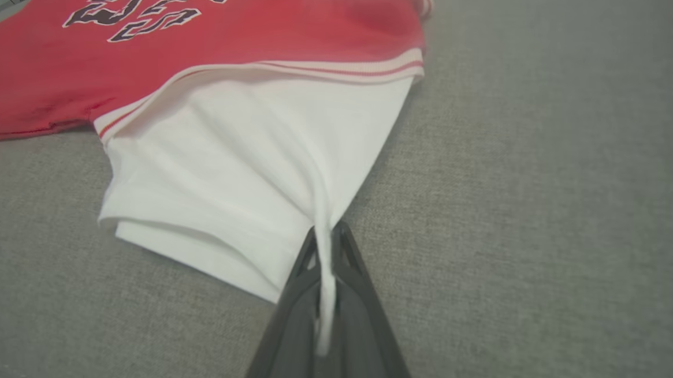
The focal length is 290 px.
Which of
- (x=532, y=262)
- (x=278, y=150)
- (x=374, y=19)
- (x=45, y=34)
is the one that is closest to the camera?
(x=532, y=262)

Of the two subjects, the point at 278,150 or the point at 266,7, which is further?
the point at 266,7

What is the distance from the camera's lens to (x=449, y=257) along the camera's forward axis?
0.097 meters

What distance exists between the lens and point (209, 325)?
0.102 metres

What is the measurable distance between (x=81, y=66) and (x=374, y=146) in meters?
0.198

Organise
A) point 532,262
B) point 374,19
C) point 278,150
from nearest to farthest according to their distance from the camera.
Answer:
point 532,262
point 278,150
point 374,19

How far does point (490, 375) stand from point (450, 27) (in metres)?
0.170

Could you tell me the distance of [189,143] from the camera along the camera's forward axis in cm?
12.8

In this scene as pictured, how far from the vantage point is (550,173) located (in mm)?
108

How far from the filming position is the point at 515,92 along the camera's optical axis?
0.131 metres

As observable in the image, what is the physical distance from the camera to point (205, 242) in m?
0.108

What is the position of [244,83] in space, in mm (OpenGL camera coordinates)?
(-44, 51, -137)

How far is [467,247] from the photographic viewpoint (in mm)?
98

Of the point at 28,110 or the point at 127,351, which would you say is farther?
the point at 28,110

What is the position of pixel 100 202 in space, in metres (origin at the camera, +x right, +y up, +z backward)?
(-0.117, -0.006, -0.134)

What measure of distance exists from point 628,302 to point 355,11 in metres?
0.168

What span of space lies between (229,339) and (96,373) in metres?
0.053

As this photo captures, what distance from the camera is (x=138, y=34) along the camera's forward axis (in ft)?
0.627

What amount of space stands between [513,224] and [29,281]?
0.670 ft

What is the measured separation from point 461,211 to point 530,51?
0.332ft

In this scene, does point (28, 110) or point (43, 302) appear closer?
point (43, 302)

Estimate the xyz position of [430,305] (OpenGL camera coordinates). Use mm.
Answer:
(30, -38, -91)

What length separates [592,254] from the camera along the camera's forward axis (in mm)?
91
